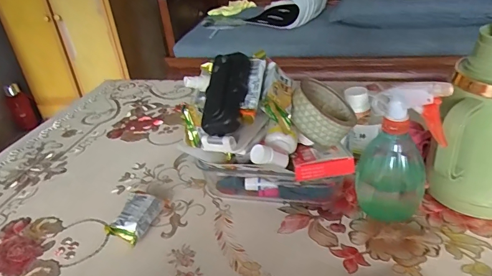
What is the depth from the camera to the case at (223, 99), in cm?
46.7
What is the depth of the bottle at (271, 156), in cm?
46.7
